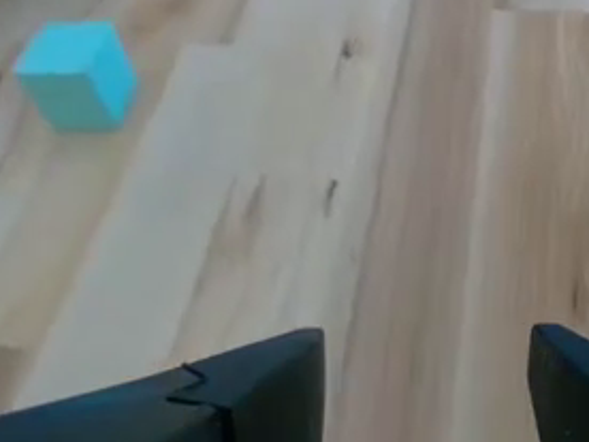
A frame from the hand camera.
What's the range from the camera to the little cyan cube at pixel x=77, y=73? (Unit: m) 0.263 meters
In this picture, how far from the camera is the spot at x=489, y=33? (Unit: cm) 28.2 centimeters
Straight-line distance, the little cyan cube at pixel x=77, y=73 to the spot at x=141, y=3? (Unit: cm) 8.7 centimeters
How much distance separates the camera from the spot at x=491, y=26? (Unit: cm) 28.5 centimeters
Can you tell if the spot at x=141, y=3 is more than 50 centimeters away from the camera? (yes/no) no
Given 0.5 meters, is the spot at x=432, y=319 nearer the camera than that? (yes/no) yes
